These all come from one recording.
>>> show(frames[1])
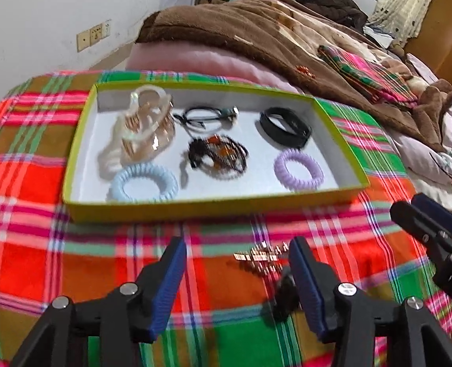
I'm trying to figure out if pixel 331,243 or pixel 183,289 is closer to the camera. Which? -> Pixel 183,289
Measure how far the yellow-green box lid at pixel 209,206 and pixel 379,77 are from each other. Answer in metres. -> 0.898 m
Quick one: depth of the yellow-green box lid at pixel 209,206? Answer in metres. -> 0.176 m
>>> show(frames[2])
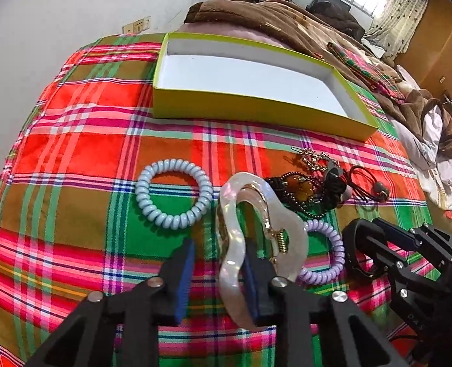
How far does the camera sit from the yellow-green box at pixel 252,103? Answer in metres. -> 0.166 m
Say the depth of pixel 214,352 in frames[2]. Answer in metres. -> 0.091 m
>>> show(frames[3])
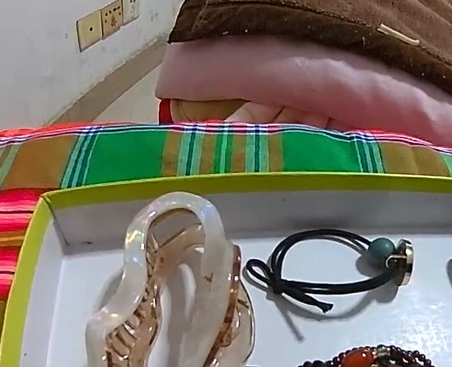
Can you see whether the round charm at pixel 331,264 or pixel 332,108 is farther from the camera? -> Pixel 332,108
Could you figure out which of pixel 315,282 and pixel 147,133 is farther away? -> Pixel 147,133
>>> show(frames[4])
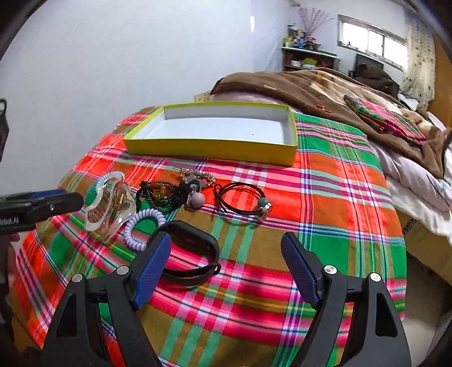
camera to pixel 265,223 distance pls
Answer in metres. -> 0.166 m
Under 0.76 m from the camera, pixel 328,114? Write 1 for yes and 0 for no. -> 1
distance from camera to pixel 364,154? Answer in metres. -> 0.231 m
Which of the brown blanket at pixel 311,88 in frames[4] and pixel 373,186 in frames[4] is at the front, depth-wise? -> Pixel 373,186 in frames[4]
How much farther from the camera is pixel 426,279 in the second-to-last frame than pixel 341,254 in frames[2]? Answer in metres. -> 0.024 m
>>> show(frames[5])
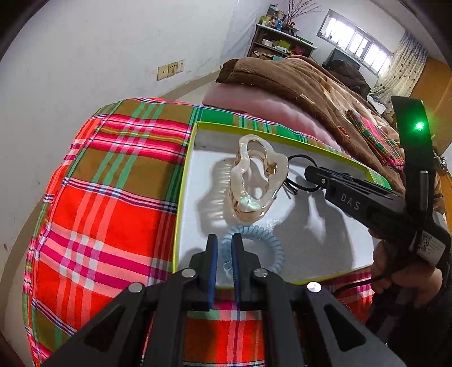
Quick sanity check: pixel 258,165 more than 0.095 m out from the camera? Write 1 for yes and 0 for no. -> 1
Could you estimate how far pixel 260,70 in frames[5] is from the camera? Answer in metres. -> 0.332 m
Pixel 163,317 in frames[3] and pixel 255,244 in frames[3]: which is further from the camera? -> Pixel 255,244 in frames[3]
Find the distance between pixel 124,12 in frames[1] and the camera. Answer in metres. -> 1.003 m
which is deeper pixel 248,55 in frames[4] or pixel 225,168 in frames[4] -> Pixel 248,55 in frames[4]
